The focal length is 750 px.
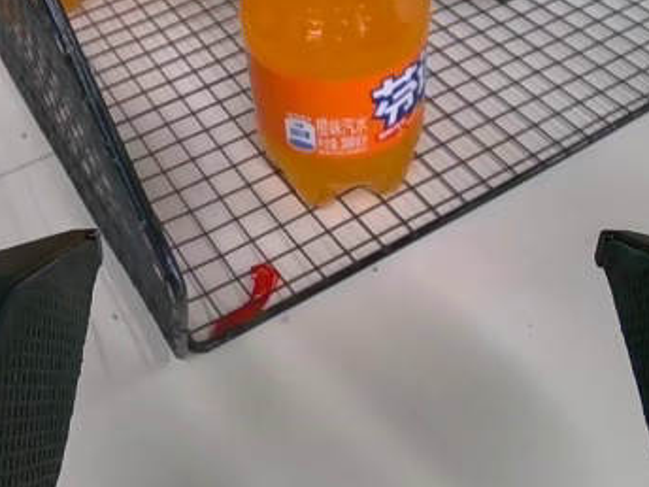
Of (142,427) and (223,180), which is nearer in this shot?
(142,427)

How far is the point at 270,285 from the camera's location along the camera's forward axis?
260mm

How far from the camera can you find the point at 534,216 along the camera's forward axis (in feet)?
0.911

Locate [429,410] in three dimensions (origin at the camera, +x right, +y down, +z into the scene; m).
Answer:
(0.031, 0.050, 0.232)

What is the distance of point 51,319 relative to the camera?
0.084 meters

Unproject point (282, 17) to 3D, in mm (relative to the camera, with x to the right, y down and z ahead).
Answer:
(-13, -68, 220)

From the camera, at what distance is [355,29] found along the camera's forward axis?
218 millimetres

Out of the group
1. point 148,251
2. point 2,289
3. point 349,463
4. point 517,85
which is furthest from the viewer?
point 517,85

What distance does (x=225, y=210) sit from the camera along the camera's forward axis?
0.925ft

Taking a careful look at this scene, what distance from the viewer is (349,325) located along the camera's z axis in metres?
0.251

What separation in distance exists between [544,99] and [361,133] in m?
0.110

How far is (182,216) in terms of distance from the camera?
0.919 ft

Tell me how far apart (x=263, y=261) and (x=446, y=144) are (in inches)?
3.58

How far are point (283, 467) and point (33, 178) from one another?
0.158 m

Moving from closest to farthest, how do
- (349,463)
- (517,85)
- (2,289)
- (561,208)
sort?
(2,289) < (349,463) < (561,208) < (517,85)

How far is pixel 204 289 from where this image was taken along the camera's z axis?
10.20 inches

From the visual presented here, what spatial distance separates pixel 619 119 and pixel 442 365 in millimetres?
136

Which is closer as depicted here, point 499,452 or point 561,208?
point 499,452

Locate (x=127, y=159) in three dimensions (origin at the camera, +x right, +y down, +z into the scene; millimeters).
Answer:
(-46, -20, 170)

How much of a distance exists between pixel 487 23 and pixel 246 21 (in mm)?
156

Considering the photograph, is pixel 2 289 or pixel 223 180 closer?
pixel 2 289

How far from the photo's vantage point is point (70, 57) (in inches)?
6.34

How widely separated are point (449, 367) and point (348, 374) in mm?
32
